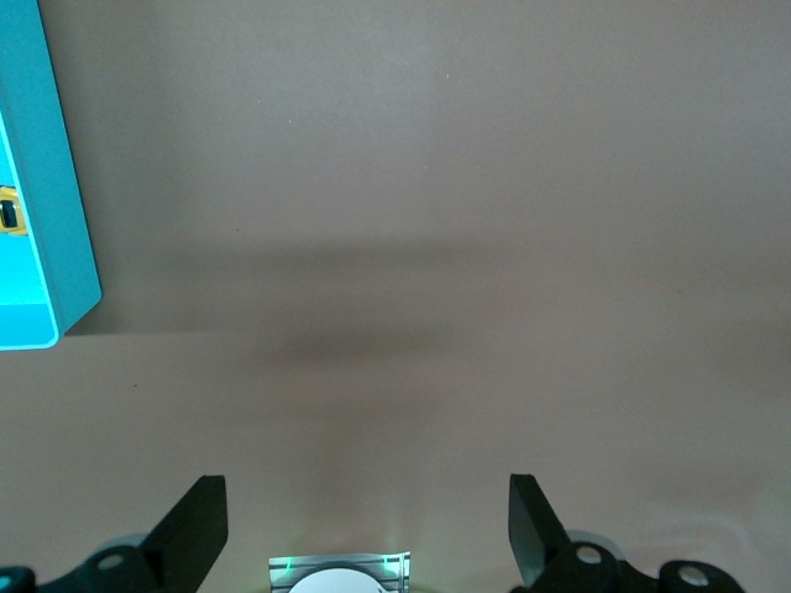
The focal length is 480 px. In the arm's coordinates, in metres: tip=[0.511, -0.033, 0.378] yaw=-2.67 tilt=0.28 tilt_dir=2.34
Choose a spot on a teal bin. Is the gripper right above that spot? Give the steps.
Teal bin: pixel (51, 289)
Going straight down, the gripper lands at: (359, 239)
Error right in the picture ≈ -0.272 m
Error up in the picture ≈ -0.013 m
Picture right, in the arm's axes = (cos(yaw), sin(yaw)) = (cos(-2.67), sin(-2.67)) = (-0.891, -0.454)
Picture up, in the arm's axes = (-sin(yaw), cos(yaw)) = (0.454, -0.891)
Move = error right × picture right + error up × picture up = -0.272 × (-0.891, -0.454) + (-0.013) × (0.454, -0.891) = (0.236, 0.135) m
Goal = tip + move = (0.511, -0.033) + (0.236, 0.135) = (0.747, 0.102) m
Distance to move = √(0.236² + 0.135²) = 0.272 m
Lined up (within 0.02 m)? 0.272 ≥ 0.02, so no
